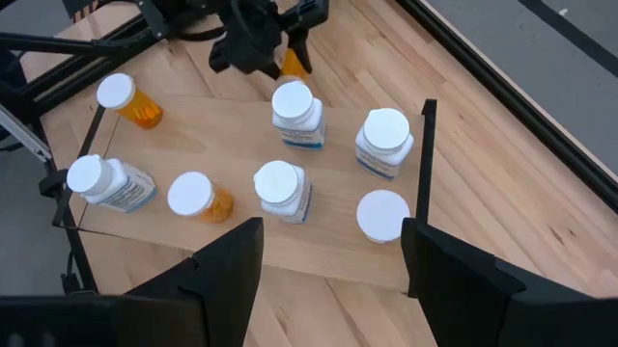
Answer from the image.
The estimated width of the white-capped bottle @ [114, 186] is 0.051 metres.
From the lens, the white cap @ [382, 210] is about 0.272 metres away.
As far as I can tell, the white-capped bottle @ [114, 186] is 0.327 metres from the camera.
The 3D distance between the white cap @ [382, 210] and the white-capped bottle @ [114, 186] comes to 0.274 metres.
